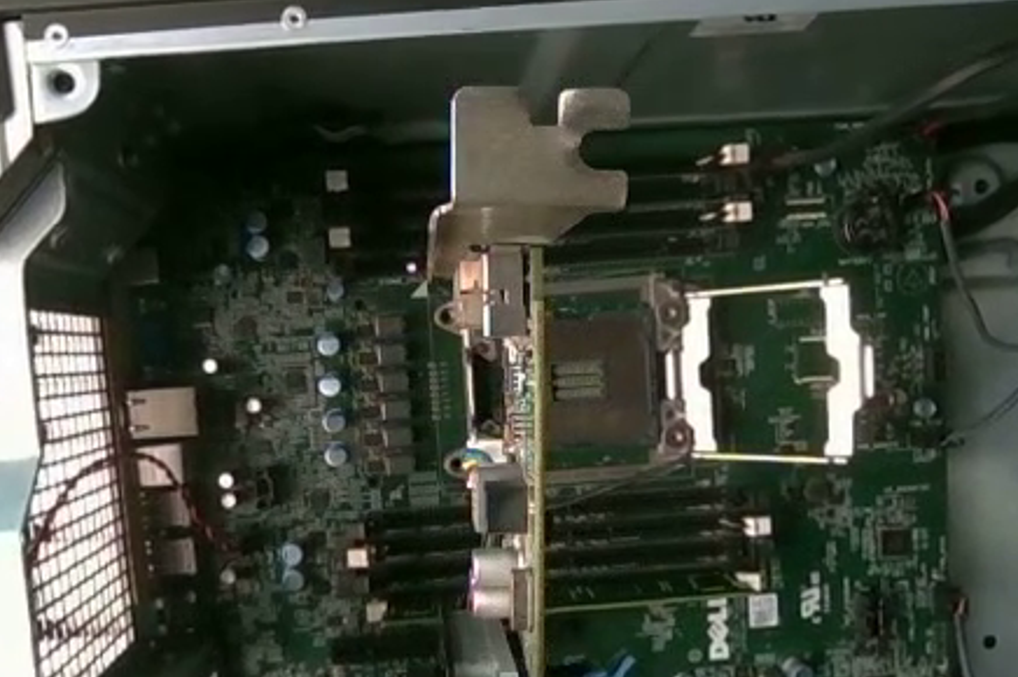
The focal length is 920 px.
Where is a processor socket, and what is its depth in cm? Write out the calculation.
Pixel: (603, 370)
Edge pixels: (613, 277), (620, 466)
Size in pixels = √((620 − 613)² + (466 − 277)²) = 189 px
Physical size ≈ 7.1 cm
Depth = focal length × physical size ÷ size in pixels = 920 × 7.1 ÷ 189 = 34.6 cm
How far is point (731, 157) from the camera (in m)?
0.325
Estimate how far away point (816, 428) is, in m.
0.352
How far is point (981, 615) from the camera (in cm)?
37.6
